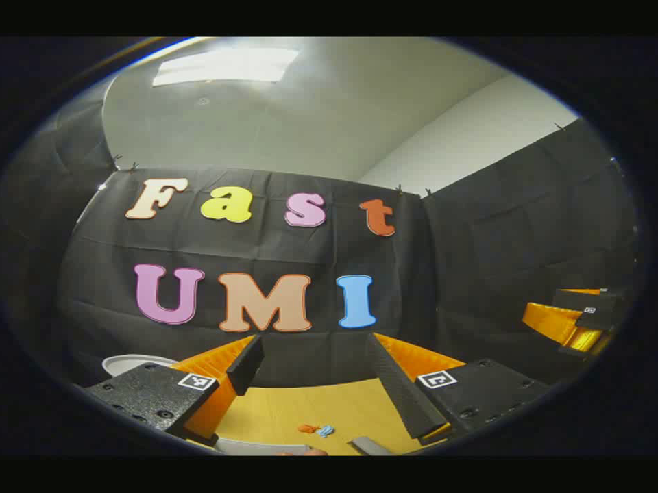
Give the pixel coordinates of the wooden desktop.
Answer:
(287, 408)

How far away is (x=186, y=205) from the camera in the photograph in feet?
2.30

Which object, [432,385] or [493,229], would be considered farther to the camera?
[493,229]

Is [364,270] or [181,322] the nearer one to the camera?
[181,322]

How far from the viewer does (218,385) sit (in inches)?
2.81

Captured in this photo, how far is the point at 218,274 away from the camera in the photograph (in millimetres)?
653

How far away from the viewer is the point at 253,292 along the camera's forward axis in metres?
0.67

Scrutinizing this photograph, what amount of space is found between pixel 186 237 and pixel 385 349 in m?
0.77

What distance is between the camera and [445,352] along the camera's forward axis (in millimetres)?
733

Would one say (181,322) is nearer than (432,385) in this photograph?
No

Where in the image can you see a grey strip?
[366, 445]

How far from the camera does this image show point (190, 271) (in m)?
0.62

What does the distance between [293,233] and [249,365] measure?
0.70m

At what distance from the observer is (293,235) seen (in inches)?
31.31

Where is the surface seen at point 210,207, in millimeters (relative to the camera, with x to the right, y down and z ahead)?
(-451, -171, 733)

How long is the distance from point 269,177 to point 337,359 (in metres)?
0.87

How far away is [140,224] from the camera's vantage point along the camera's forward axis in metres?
0.60

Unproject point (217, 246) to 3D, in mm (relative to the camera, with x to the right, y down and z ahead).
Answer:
(-389, -2, 689)

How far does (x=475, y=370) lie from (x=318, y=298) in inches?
27.07
